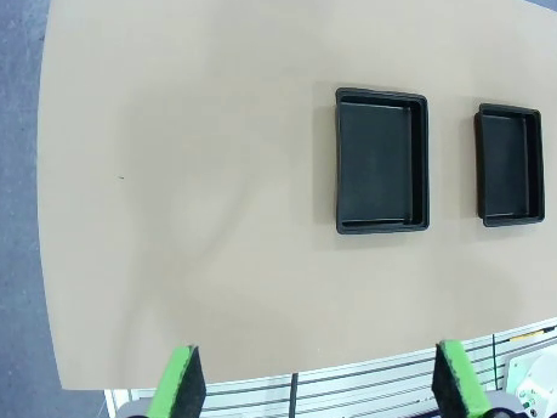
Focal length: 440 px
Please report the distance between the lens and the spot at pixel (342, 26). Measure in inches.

Approximately 22.6 inches

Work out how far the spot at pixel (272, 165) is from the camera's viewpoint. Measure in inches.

Approximately 22.1 inches

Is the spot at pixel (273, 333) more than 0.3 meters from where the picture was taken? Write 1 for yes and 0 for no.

1

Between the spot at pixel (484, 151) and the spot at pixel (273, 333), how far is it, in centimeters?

Approximately 40.9 centimeters

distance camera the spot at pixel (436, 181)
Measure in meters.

Approximately 0.617 meters

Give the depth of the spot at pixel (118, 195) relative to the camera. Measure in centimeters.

Approximately 51.8 centimeters

